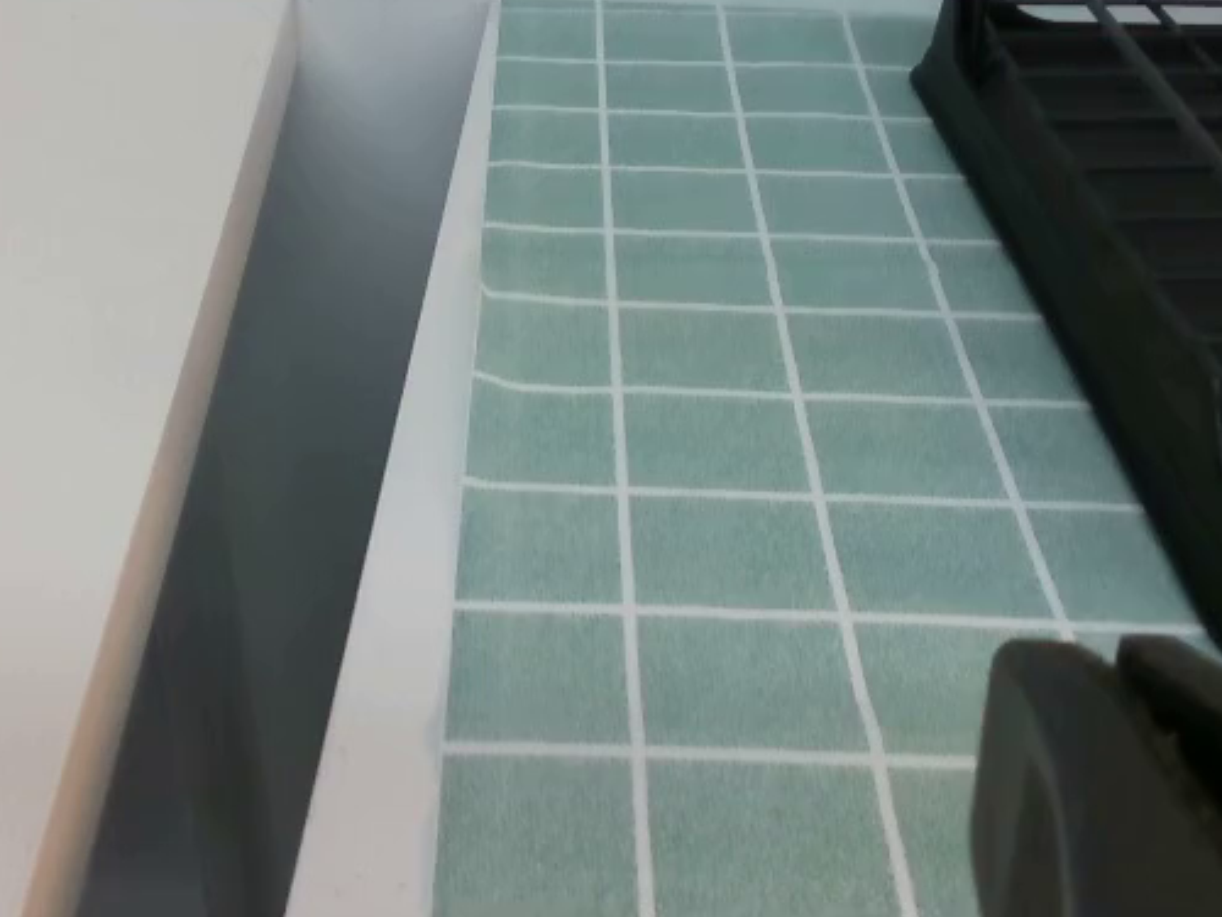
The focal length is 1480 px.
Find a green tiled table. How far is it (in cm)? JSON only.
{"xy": [729, 429], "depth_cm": 41.4}
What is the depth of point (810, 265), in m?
0.481
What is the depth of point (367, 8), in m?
0.657
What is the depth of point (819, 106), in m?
0.570
